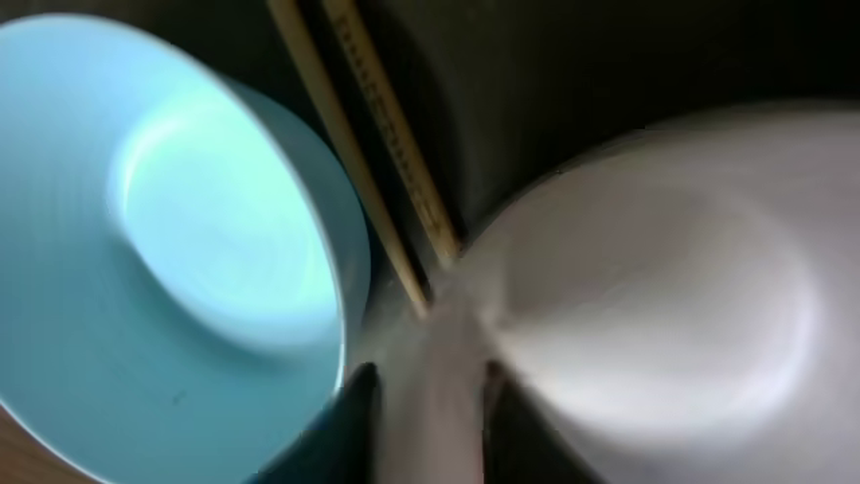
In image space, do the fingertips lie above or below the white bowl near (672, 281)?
In the image, the fingertips are below the white bowl near (672, 281).
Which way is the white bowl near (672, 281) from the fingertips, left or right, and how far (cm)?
Best guess: 6.1 centimeters to the right.
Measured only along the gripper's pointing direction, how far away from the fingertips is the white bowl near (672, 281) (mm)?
Looks like 21 millimeters.
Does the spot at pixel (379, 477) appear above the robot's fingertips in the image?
No.
